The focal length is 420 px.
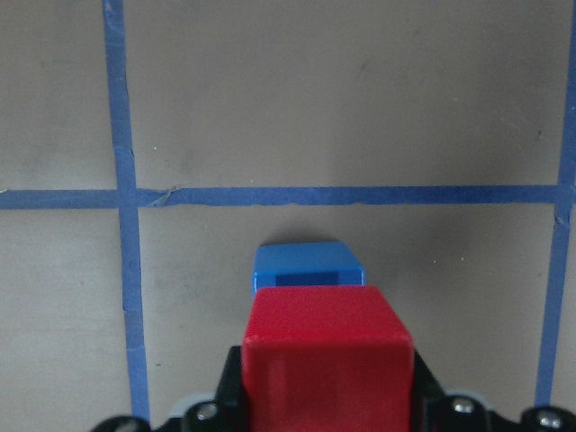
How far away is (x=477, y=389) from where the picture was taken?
24.5 centimetres

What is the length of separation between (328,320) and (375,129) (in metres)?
0.121

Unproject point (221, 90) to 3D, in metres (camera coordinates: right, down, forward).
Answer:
(-0.034, -0.064, 0.212)

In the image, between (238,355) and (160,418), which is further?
(160,418)

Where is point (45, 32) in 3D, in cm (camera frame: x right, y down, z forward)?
(-12.0, -9.0, 20.4)

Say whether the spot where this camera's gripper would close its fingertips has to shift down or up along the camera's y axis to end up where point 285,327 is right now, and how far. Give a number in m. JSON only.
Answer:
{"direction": "up", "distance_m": 0.024}

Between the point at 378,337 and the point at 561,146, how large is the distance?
0.567 ft

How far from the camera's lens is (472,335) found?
9.41 inches

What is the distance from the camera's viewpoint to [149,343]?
232 millimetres

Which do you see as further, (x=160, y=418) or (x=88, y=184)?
(x=160, y=418)

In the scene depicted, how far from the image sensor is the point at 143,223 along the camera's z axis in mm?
221

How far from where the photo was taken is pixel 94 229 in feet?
0.724

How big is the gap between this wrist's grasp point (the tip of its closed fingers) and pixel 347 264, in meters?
0.045

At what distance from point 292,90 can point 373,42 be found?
0.047 m

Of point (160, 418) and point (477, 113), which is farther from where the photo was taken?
point (160, 418)

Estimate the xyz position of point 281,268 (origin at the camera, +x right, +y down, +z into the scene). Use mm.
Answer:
(-4, 23, 183)

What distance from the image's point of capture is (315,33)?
209mm

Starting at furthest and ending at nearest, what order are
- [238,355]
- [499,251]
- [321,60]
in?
1. [499,251]
2. [321,60]
3. [238,355]

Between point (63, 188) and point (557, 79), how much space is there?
26.3 cm

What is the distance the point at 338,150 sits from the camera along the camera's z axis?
0.718 feet

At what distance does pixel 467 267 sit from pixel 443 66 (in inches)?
4.28

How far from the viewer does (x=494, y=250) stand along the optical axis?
0.231 meters

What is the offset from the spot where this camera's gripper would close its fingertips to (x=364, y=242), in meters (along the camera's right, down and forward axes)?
(0.029, -0.043, 0.067)

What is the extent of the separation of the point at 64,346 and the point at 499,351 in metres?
0.247

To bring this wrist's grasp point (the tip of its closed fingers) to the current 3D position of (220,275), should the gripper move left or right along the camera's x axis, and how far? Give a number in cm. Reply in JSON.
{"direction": "left", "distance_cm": 4.9}

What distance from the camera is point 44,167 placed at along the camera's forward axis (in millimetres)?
215

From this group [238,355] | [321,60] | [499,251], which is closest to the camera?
[238,355]
